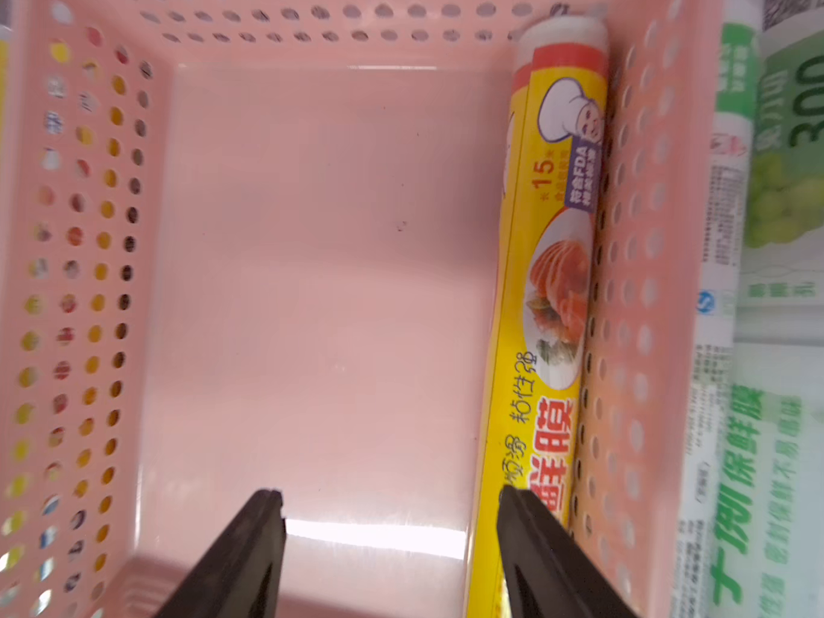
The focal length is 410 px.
**how far sideways is the slim white roll at pixel (718,307) from the tool tip
a: left: 121 mm
b: right: 121 mm**
b: right: 121 mm

**Is my hand nearer to the boxed roll at pixel (542,307) or to the thicker white roll at pixel (812,214)?
a: the thicker white roll
b: the boxed roll**
b: the boxed roll

**Project the fingertip-to-slim white roll at pixel (718,307) vector onto the approach axis: how long is it?
a: 119 mm
b: 41 mm
c: 70 mm**
c: 70 mm

**How far are the fingers' ends from the basket at pixel (79,307)?
a: 295 mm
b: 123 mm
c: 190 mm
d: 458 mm**
c: 190 mm

